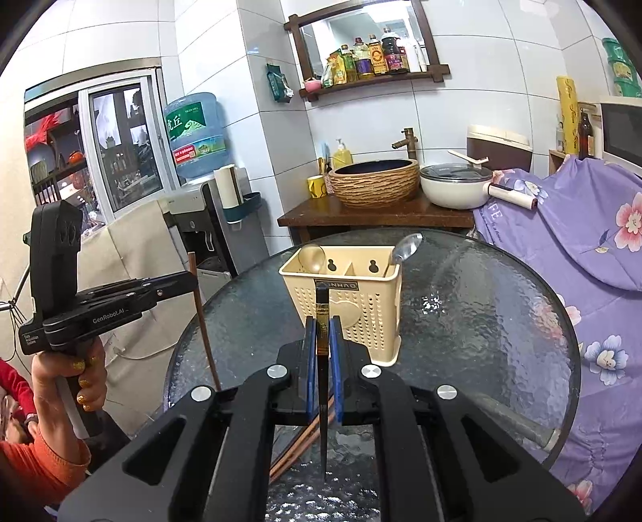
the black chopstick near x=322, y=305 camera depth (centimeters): 11.9
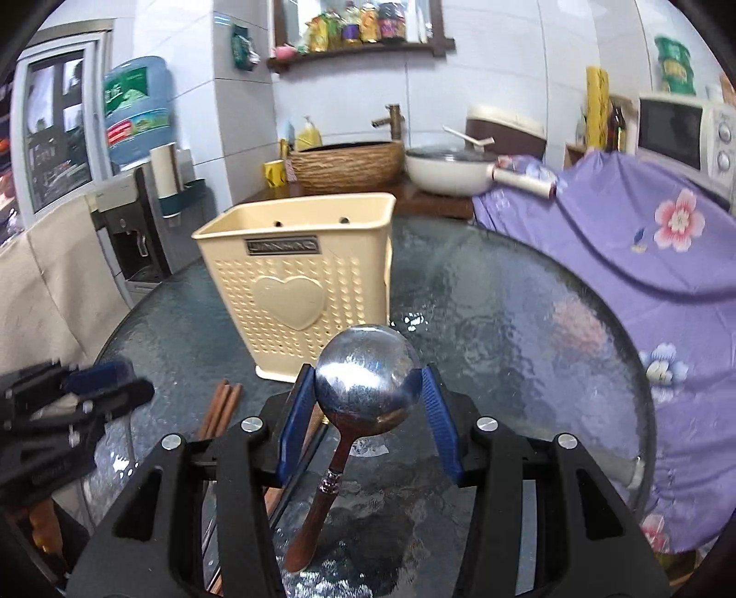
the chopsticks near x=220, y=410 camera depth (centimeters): 22.4
